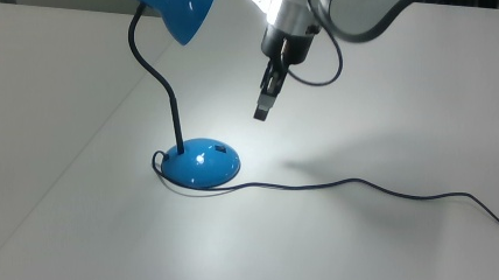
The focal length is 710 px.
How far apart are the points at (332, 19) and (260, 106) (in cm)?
26.8
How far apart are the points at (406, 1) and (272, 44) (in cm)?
23.9
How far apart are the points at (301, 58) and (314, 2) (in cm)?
10.1
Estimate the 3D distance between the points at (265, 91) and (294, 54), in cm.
7.2
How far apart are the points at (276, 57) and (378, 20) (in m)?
0.208
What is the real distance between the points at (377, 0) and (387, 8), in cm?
1.8
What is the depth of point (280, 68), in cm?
110.3
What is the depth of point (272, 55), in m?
1.098
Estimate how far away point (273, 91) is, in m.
1.106
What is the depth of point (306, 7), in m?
1.030
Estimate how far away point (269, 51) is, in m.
1.098
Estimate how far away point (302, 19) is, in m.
1.042
